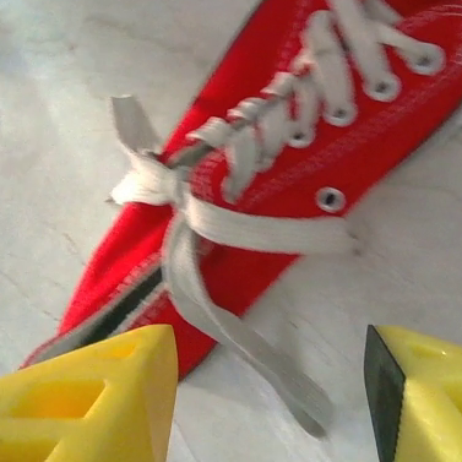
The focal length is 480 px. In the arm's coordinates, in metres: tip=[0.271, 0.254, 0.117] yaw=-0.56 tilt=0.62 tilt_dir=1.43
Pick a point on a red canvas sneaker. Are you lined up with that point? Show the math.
Red canvas sneaker: pixel (414, 5)
Going straight down, the gripper lands at: (346, 281)
Error right in the picture: about 0.031 m
Error up in the picture: about 0.094 m
Picture right, in the arm's axes = (cos(yaw), sin(yaw)) = (cos(-0.56), sin(-0.56)) = (0.847, -0.531)
Picture up, in the arm's axes = (-sin(yaw), cos(yaw)) = (0.531, 0.847)
Move = error right * picture right + error up * picture up = 0.031 * (0.847, -0.531) + 0.094 * (0.531, 0.847) = (0.076, 0.063) m
New position = tip + move = (0.271, 0.254) + (0.076, 0.063) = (0.347, 0.317) m
Distance to move = sqrt(0.076^2 + 0.063^2) = 0.099 m
Lined up (within 0.02 m)? 0.099 >= 0.02, so no
